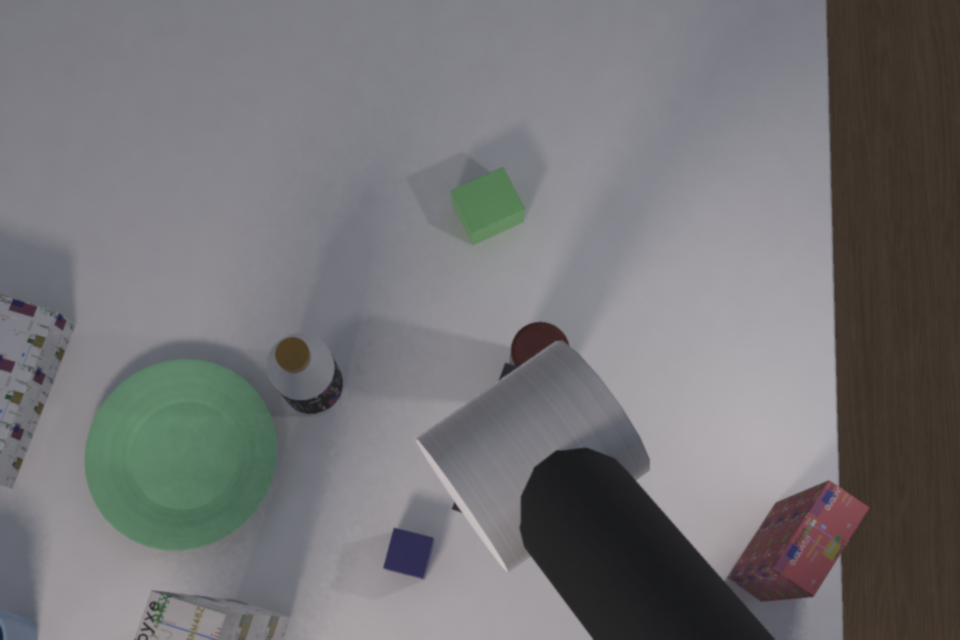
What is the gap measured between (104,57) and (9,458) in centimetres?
43.7

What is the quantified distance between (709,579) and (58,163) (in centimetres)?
86.3

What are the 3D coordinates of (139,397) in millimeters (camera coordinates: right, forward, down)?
(-334, 1202, 76)

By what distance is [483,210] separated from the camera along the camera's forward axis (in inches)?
48.01

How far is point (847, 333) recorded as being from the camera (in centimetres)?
216.7

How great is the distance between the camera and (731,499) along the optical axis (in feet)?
3.909

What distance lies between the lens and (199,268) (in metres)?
1.247

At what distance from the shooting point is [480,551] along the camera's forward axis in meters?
1.179

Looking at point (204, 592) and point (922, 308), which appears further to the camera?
point (922, 308)

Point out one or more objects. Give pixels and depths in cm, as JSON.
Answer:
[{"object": "bottle", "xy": [305, 374], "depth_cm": 108.9}, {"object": "plate", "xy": [180, 454], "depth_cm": 119.7}]

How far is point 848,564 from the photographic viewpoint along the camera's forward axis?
2069 millimetres

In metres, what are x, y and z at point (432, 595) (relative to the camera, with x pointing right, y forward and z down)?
(-0.045, 1.169, 0.263)

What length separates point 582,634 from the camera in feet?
3.806

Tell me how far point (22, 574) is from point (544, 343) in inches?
21.64

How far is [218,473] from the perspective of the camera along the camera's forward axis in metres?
1.192

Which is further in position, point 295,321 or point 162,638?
point 295,321

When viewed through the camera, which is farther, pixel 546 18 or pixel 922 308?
pixel 922 308

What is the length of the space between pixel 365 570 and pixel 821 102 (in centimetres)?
67.6
